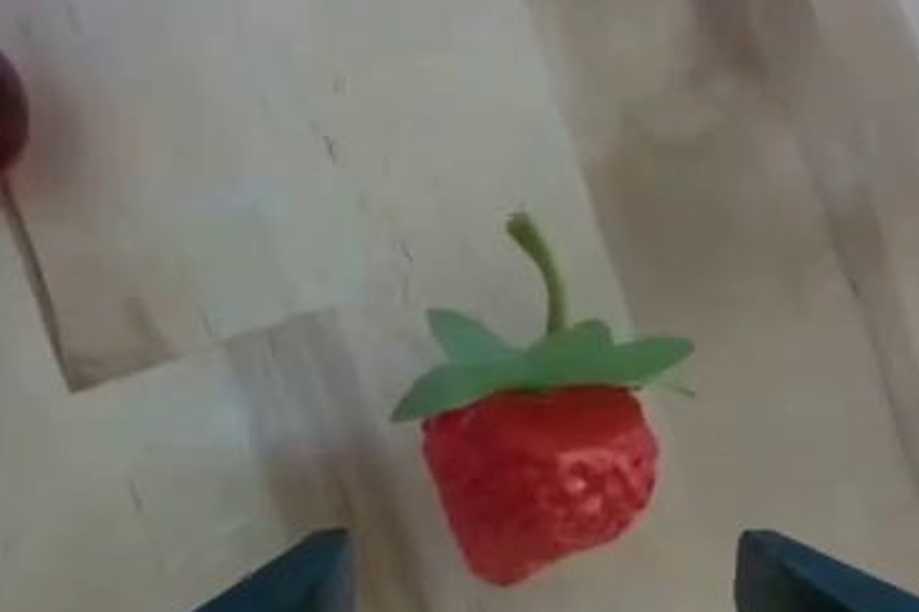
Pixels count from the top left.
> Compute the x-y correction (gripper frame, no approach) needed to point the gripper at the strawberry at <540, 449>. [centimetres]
Left: 0.4 cm, up: 1.6 cm
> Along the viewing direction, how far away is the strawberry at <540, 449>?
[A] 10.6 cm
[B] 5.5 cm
A
